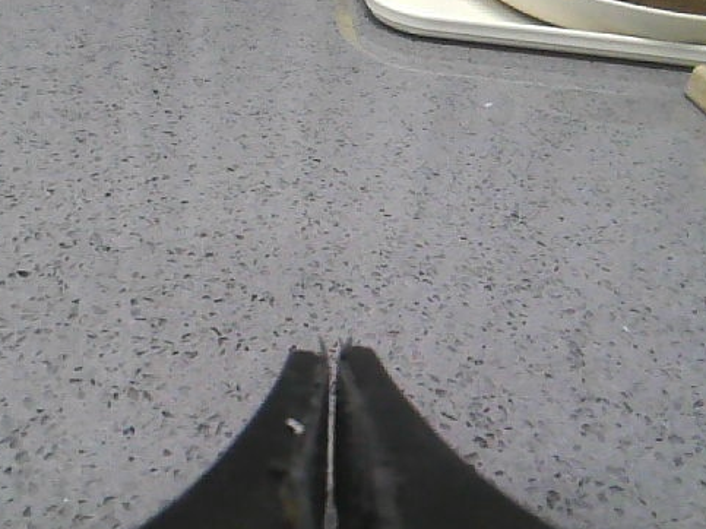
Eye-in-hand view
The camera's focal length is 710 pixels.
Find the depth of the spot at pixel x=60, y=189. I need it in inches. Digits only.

8.8

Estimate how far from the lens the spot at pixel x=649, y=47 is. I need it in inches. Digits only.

15.7

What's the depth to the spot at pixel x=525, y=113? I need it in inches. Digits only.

13.0

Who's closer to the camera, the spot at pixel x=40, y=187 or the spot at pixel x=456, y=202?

spot at pixel x=40, y=187

